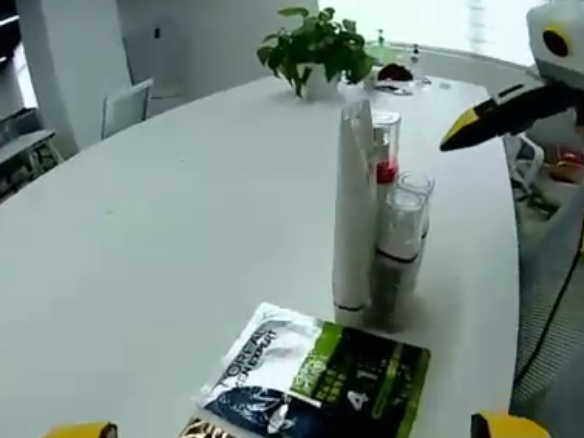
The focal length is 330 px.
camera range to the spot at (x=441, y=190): 471mm
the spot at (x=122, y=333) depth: 278mm
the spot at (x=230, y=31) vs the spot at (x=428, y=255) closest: the spot at (x=428, y=255)
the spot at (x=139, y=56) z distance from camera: 2979mm
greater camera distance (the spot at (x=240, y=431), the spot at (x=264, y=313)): the spot at (x=264, y=313)
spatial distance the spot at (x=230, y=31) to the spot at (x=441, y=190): 2760mm
